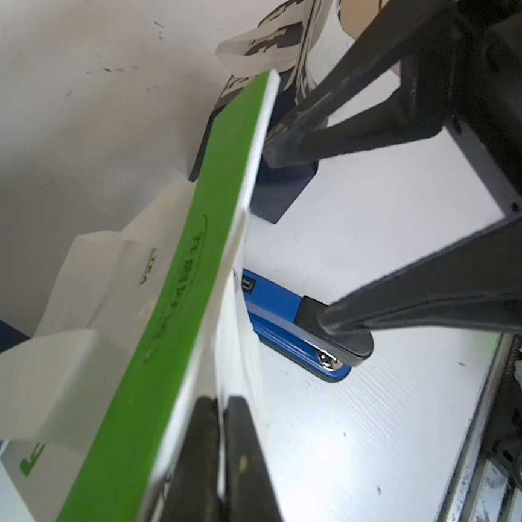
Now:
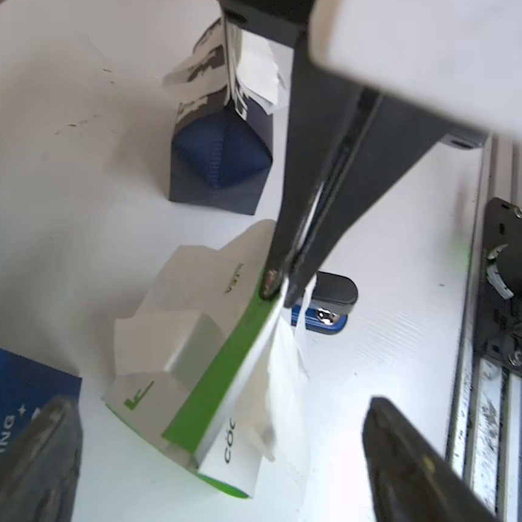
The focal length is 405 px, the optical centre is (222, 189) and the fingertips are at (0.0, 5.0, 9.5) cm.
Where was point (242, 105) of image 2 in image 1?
[302, 96]
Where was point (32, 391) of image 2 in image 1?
out of view
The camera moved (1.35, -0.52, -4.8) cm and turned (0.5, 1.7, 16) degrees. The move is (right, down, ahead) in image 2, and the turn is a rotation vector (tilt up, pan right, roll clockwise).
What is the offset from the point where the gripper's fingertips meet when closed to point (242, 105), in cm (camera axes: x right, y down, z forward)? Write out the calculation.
In image 1: (302, 96)
Lens distortion: small
Without the rotation = (302, 96) rotated by (-0.5, -1.7, -16) degrees = (262, 83)
Parallax in y = 83 - 105 = -22 px
Pixels from centre = 83 - 189 = -106 px
Depth = (focal length * move down - pixels from centre * move ahead) / parallax = (405 * (-0.52) - (-106) * (-4.8)) / (-22) = (-210.6 - 508.8) / (-22) = -719.4 / (-22) = 32.7 cm
Right of the camera ~ 1.7 cm
Down from the camera ~ -6.3 cm
From the fingertips = (right, down, depth) - fingertips = (1.7, -6.3, 32.7) - (0.0, 5.0, 9.5) = (1.7, -11.3, 23.2) cm
Between the fingers? no
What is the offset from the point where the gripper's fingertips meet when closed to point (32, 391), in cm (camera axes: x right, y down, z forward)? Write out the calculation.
In image 1: out of view, so can't triangulate
Estimated depth ~ 25.9 cm
Right of the camera ~ -12.2 cm
Down from the camera ~ 12.2 cm
From the fingertips = (right, down, depth) - fingertips = (-12.2, 12.2, 25.9) - (0.0, 5.0, 9.5) = (-12.2, 7.2, 16.4) cm
Between the fingers? no
